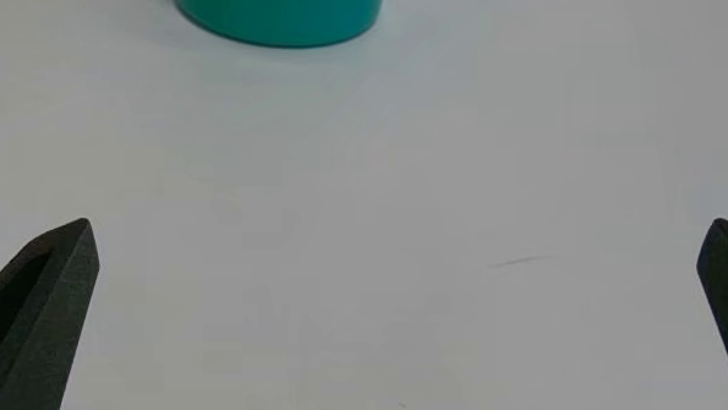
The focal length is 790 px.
Operator: What is the distance between the camera and the point at x=148, y=147?
Robot: Roughly 12.1 inches from the viewpoint.
Operator: Can you tell how far the point at x=189, y=89 is from the camera?
Robot: Depth: 13.6 inches.
Operator: how far away is the point at x=397, y=140 from the point at x=148, y=147
Robot: 4.0 inches
